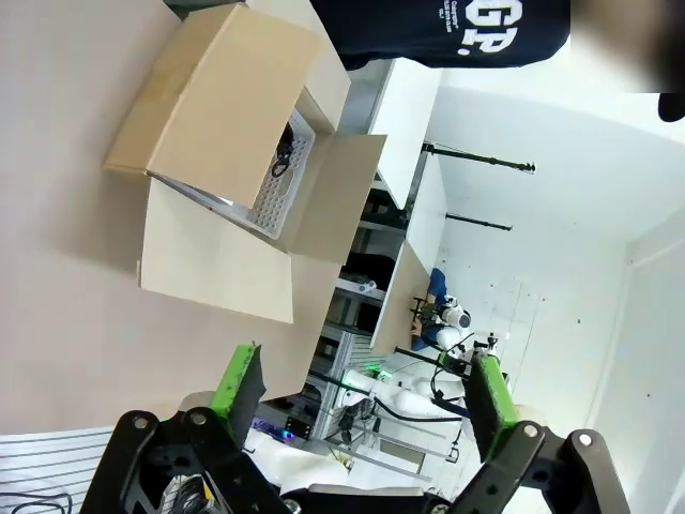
Question: Give me the depth of the box seen at (215,107).
(1) 77 cm (2) 55 cm (3) 39 cm
Answer: (3) 39 cm

Question: I'd like the distance from the camera to the spot at pixel (422,229).
(1) 429 cm (2) 110 cm (3) 217 cm
Answer: (3) 217 cm

Question: Is it the spot at pixel (592,139) or the spot at pixel (520,341) that's farther from the camera?
(1) the spot at pixel (520,341) (2) the spot at pixel (592,139)
Answer: (1) the spot at pixel (520,341)

Question: Identify the one closer to the camera: the spot at pixel (664,377) or the spot at pixel (530,198).
(1) the spot at pixel (664,377) (2) the spot at pixel (530,198)
Answer: (1) the spot at pixel (664,377)

